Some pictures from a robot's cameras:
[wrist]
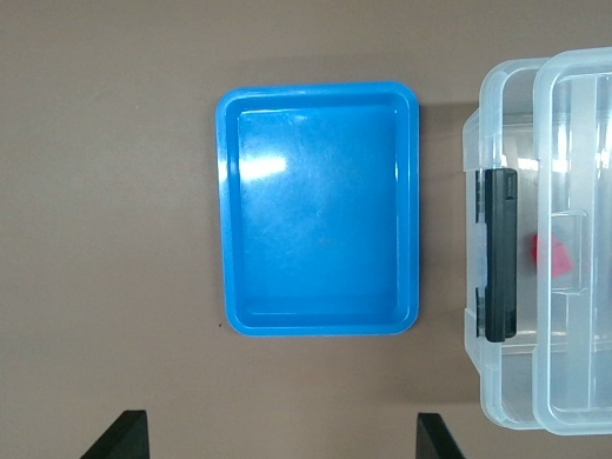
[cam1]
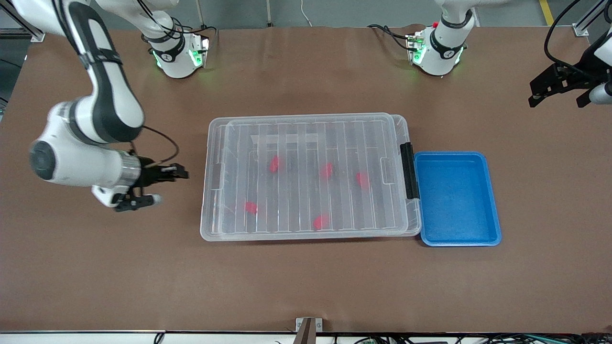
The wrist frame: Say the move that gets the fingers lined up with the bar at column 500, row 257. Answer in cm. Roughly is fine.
20 centimeters to the right and 5 centimeters up

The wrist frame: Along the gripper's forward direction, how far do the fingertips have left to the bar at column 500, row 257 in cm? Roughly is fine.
~30 centimeters

